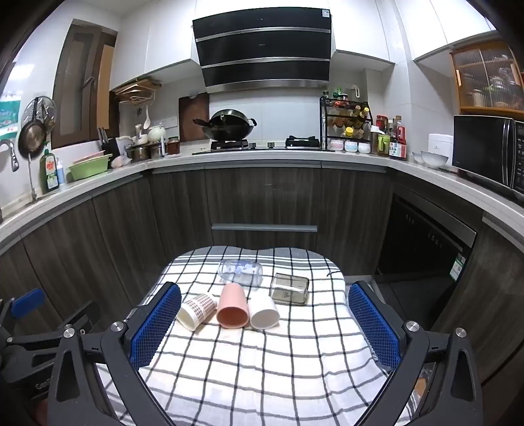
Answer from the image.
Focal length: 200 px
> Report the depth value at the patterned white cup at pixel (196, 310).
Approximately 41.1 cm.
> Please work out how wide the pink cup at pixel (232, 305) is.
Approximately 6.8 cm.
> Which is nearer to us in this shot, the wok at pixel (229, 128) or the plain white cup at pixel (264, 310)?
The plain white cup.
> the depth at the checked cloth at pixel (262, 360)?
Approximately 34.4 cm.
